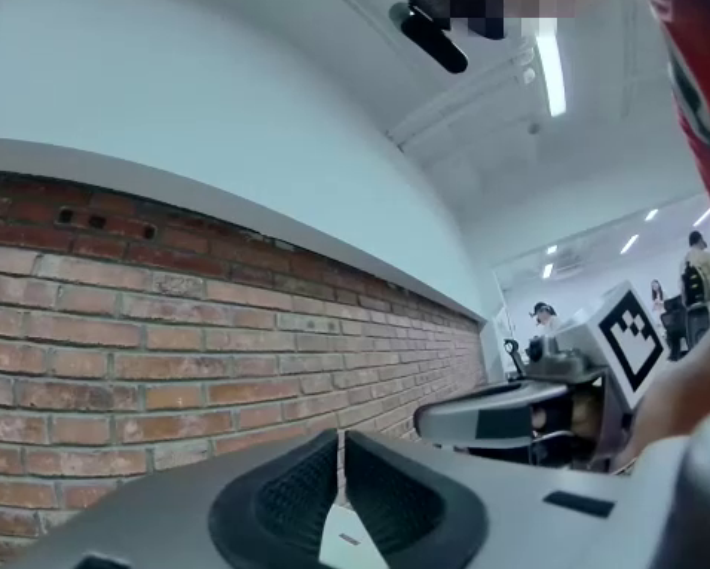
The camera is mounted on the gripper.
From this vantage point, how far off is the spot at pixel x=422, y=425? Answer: approximately 12.2 cm
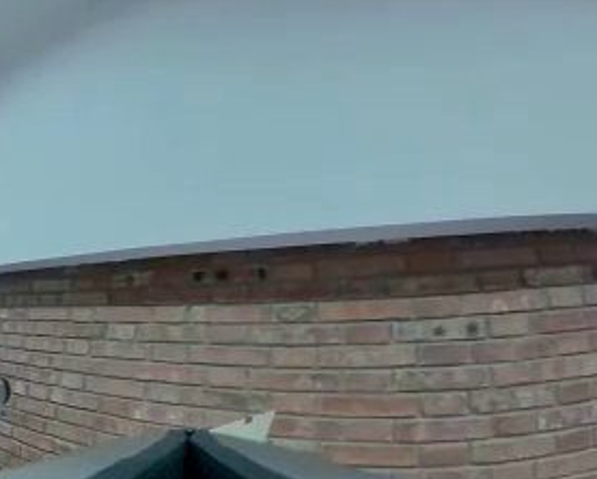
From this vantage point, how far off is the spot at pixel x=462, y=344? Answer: approximately 79.8 cm
